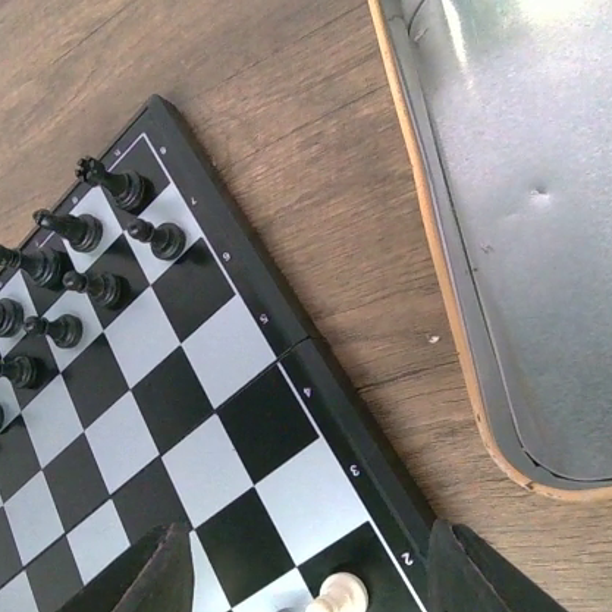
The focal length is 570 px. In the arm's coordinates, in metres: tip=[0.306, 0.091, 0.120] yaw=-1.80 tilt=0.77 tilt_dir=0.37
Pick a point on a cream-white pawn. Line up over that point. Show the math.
Cream-white pawn: at (339, 605)
Going straight down, the gripper lands at: (463, 508)
Offset right in the image ≈ -0.031 m
Offset up in the image ≈ -0.028 m
Image right, in the arm's axes = (cos(yaw), sin(yaw)) = (cos(-1.80), sin(-1.80)) = (-0.227, -0.974)
Image up, in the arm's axes = (-sin(yaw), cos(yaw)) = (0.974, -0.227)
Move = offset right × image right + offset up × image up = -0.031 × (-0.227, -0.974) + (-0.028) × (0.974, -0.227) = (-0.020, 0.037) m
Target = tip + move = (0.306, 0.091) + (-0.020, 0.037) = (0.286, 0.128) m
Distance to move = √((-0.020)² + 0.037²) = 0.042 m
Lined up before the move (within 0.02 m)? 0.042 ≥ 0.02, so no
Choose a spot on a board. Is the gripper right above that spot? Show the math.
Board: at (203, 410)
Going straight down, the gripper lands at: (463, 508)
Offset right in the image ≈ -0.093 m
Offset up in the image ≈ 0.034 m
Image right, in the arm's axes = (cos(yaw), sin(yaw)) = (cos(-1.80), sin(-1.80)) = (-0.227, -0.974)
Image up, in the arm's axes = (-sin(yaw), cos(yaw)) = (0.974, -0.227)
Move = offset right × image right + offset up × image up = -0.093 × (-0.227, -0.974) + 0.034 × (0.974, -0.227) = (0.054, 0.083) m
Target = tip + move = (0.306, 0.091) + (0.054, 0.083) = (0.360, 0.174) m
Distance to move = √(0.054² + 0.083²) = 0.099 m
Lined up (within 0.02 m)? 0.099 ≥ 0.02, so no
